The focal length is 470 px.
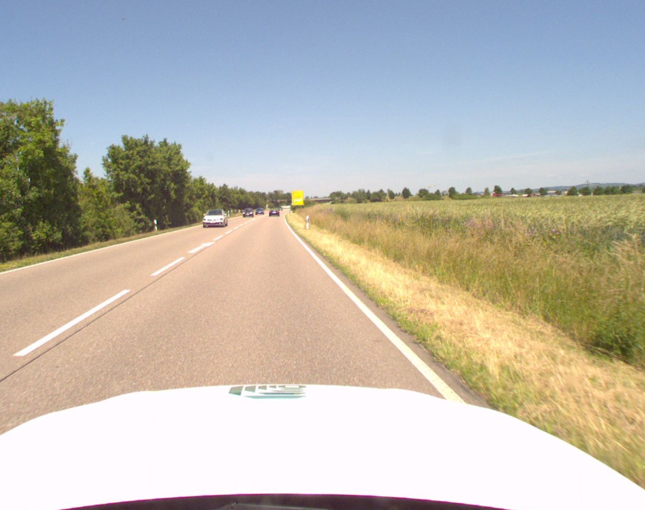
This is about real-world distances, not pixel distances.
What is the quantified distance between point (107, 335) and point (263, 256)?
9289mm

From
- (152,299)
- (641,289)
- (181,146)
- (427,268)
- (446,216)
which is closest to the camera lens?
(641,289)

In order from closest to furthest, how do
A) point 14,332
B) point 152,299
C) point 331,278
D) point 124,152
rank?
1. point 14,332
2. point 152,299
3. point 331,278
4. point 124,152

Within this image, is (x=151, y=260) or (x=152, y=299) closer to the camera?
(x=152, y=299)

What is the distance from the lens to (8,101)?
52.4 feet

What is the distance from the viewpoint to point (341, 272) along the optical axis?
1111 cm

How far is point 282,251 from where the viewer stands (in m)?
16.7

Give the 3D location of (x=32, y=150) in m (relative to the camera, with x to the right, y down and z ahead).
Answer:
(-10.98, -3.85, 16.37)

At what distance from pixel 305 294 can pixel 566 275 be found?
157 inches

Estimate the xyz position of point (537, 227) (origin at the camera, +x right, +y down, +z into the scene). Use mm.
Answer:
(4887, -696, 11798)

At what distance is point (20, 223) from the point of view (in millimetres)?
16471

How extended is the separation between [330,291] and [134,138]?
2830 cm

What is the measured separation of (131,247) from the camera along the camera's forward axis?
60.0 feet

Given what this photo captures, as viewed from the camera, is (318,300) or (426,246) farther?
(426,246)

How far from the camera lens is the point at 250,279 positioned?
10.2 m

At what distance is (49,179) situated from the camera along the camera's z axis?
17.4 meters

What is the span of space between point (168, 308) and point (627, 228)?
849 cm

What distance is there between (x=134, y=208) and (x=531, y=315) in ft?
93.1

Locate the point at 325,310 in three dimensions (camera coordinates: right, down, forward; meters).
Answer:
(0.00, 0.79, 7.20)

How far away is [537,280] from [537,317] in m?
0.89

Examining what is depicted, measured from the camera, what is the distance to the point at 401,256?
47.8 feet

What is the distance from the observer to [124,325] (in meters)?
6.07
